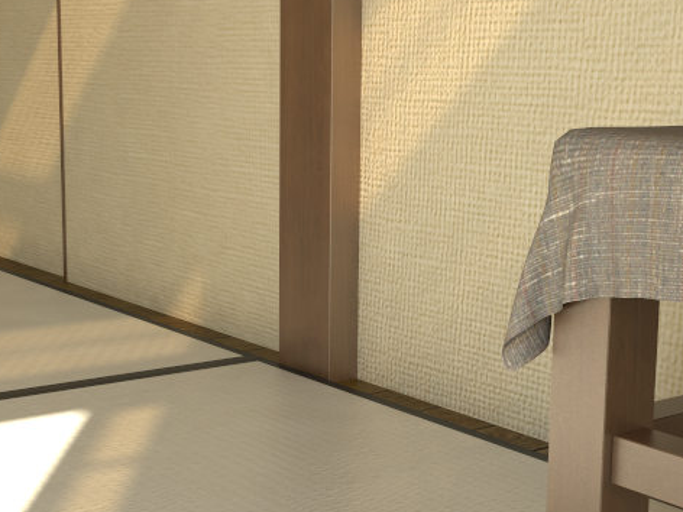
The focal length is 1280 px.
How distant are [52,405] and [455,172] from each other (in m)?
0.89

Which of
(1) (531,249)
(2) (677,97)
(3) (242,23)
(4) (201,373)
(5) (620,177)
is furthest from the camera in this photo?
(3) (242,23)

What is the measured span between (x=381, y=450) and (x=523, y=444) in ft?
0.87

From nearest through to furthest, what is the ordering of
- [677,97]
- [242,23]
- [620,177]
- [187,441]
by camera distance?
[620,177], [677,97], [187,441], [242,23]

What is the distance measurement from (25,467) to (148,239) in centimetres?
143

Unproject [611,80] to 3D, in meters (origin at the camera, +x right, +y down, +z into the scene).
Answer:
(0.44, -0.29, 2.10)

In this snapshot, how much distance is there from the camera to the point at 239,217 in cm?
308

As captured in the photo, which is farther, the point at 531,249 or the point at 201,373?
the point at 201,373

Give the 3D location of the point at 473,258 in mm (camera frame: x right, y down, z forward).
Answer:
(249, 4, 2407)

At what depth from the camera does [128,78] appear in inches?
137

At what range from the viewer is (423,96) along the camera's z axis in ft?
8.17

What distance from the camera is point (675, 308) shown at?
2034 millimetres

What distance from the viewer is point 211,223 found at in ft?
10.4

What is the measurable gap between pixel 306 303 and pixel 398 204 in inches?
12.6

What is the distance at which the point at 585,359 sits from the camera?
1311 millimetres

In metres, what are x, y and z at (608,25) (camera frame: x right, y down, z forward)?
(0.44, -0.38, 2.10)

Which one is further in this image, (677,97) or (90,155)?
(90,155)

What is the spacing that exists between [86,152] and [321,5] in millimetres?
1333

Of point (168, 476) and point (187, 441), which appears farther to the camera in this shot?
point (187, 441)

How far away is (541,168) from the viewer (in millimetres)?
2247

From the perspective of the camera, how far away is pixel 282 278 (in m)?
2.80

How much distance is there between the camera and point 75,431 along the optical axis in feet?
7.51

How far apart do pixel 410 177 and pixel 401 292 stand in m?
0.24
